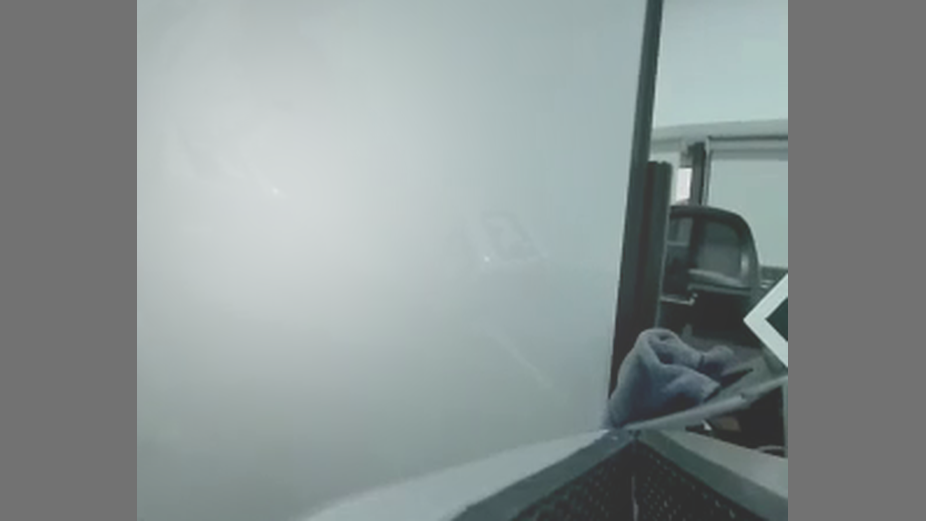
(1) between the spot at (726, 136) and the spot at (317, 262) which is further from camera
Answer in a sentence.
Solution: Of the spot at (726, 136) and the spot at (317, 262), the one with the larger depth is the spot at (726, 136).
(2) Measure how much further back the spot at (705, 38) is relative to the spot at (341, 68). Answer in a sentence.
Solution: Behind the spot at (341, 68), at a greater camera distance, sits the spot at (705, 38), by 119.8 cm.
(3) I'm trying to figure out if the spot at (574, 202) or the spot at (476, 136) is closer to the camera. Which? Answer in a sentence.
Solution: Of the two, the spot at (574, 202) and the spot at (476, 136), the one nearest the camera is the spot at (476, 136).
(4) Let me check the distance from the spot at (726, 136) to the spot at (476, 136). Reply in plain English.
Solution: Straight-line distance, the spot at (726, 136) to the spot at (476, 136): 182.7 cm.
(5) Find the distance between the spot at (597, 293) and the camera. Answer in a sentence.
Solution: The range from the camera to the spot at (597, 293) is 21.7 cm.
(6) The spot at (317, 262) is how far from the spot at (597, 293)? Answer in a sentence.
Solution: The 3D distance between the spot at (597, 293) and the spot at (317, 262) comes to 16.2 cm.
